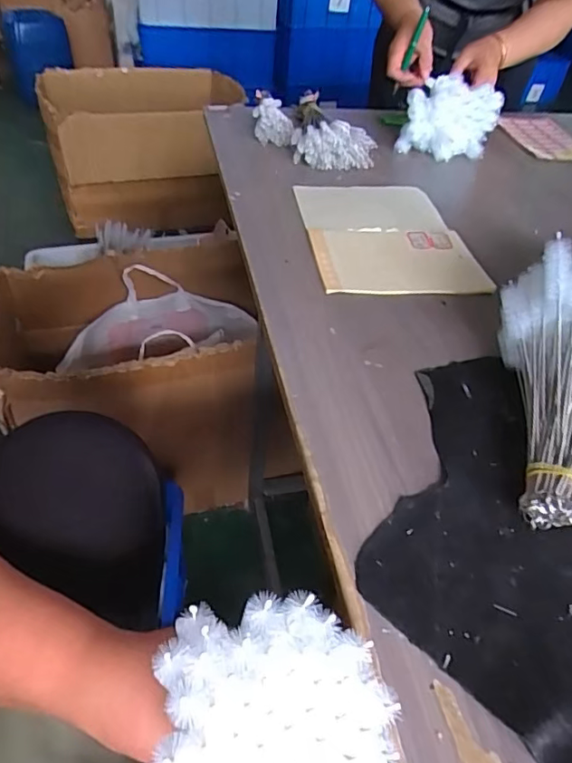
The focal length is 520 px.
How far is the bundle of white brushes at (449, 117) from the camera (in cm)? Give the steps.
Opposite edges: (407, 99), (498, 123)
True size ~ 14.9 cm
Size in the image = sqrt((498 - 407)**2 + (123 - 99)**2) = 94 px
Depth = focal length * true size / size in the image = 520 * 14.9 / 94 = 82.4 cm
